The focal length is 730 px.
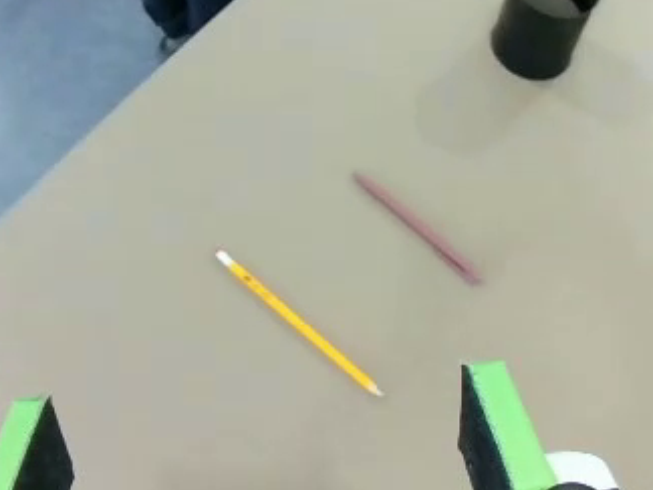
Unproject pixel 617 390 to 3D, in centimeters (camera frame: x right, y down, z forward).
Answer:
(24.3, 12.2, 57.1)

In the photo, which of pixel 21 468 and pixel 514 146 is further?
pixel 514 146

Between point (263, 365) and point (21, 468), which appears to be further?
point (263, 365)

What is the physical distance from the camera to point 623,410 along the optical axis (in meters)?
0.565

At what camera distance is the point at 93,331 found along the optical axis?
1.934 feet

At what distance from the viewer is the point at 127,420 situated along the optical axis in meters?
0.565

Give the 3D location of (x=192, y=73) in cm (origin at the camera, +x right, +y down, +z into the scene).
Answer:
(-12.6, -16.2, 67.2)

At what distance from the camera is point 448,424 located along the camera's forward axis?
564mm

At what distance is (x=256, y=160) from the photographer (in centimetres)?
64.1

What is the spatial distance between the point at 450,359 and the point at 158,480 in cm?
25.1

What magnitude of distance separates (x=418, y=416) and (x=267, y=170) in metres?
0.247

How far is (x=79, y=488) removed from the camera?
1.790 ft

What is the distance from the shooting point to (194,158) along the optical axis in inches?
25.30

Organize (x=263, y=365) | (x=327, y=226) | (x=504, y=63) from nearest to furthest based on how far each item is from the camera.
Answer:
(x=263, y=365)
(x=327, y=226)
(x=504, y=63)

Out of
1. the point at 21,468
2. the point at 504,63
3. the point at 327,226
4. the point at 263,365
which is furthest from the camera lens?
the point at 504,63

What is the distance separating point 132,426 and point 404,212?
28.8 cm

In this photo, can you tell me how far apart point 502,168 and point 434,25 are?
0.163 meters

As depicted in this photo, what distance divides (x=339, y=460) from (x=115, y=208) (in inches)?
11.40

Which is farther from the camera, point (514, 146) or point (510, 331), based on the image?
point (514, 146)

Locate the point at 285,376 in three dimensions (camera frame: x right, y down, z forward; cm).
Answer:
(-3.2, 10.5, 57.8)

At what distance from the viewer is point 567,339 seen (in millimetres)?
586

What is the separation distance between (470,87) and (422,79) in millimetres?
46

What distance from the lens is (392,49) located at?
0.679 m
